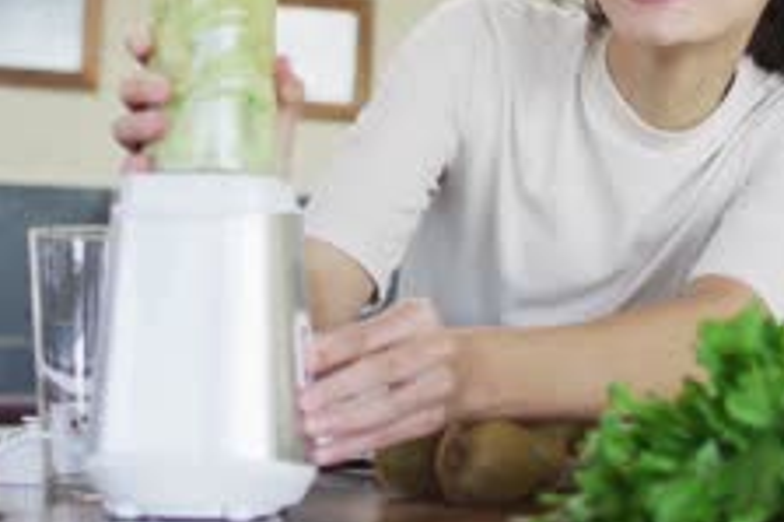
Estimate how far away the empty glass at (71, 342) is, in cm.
109.4
